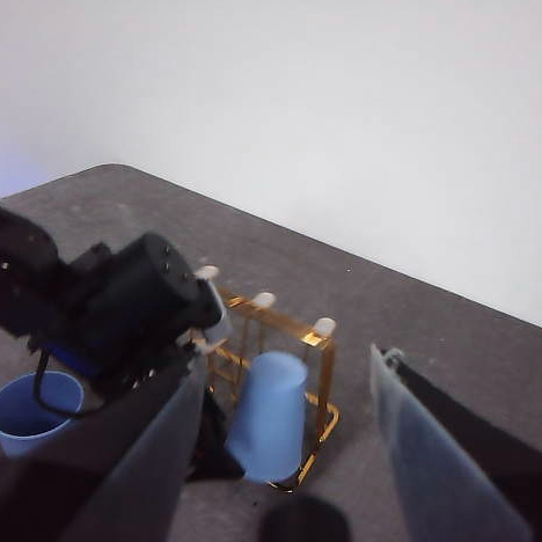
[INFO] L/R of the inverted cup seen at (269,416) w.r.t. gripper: left
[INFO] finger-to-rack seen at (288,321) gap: 406 millimeters
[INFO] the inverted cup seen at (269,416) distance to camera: 499 millimeters
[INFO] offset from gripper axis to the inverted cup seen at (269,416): 27 millimeters left / 246 millimeters down
